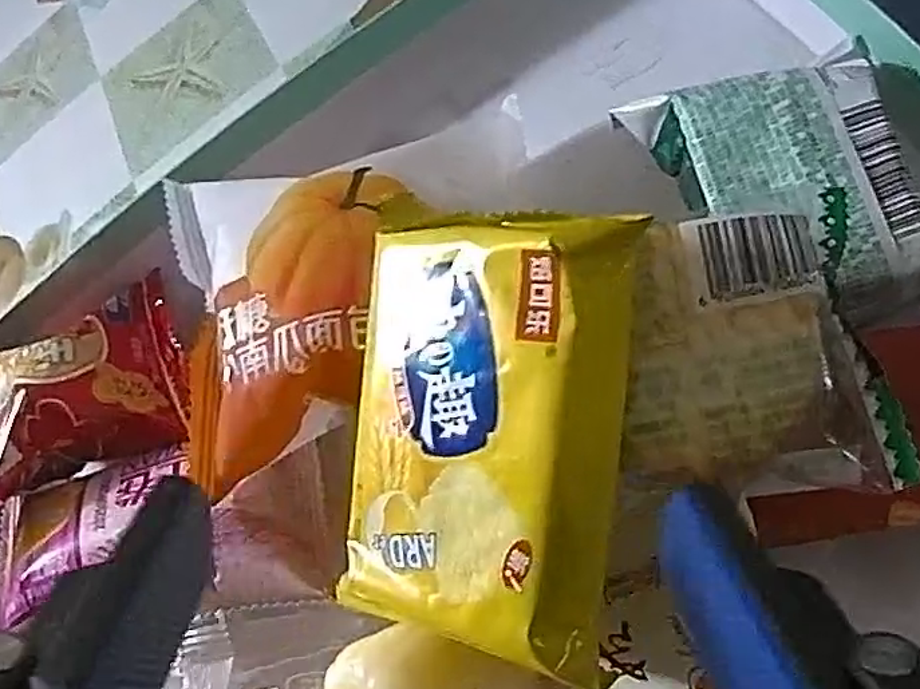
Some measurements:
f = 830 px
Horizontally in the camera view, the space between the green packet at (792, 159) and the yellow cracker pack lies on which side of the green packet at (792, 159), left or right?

Left.

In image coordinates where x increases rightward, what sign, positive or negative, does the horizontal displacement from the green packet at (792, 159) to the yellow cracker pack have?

Negative.

